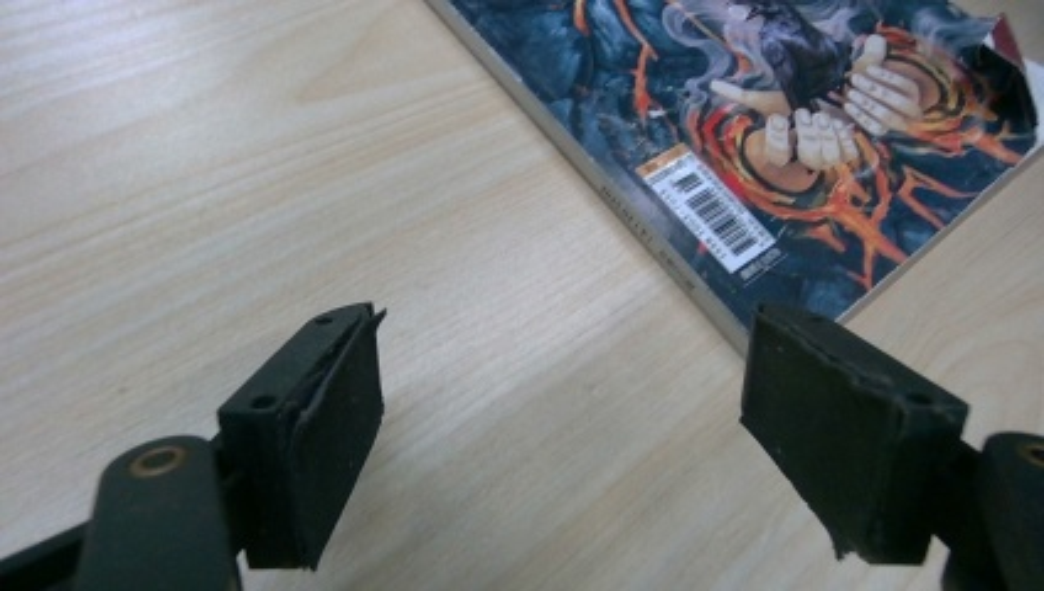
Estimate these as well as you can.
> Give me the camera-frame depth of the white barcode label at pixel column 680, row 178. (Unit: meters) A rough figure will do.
Roughly 0.15 meters.
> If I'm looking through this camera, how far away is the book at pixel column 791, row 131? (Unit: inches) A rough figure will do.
That's 7 inches.
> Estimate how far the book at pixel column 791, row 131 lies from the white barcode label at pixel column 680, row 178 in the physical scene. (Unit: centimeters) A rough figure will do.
5 centimeters or so.
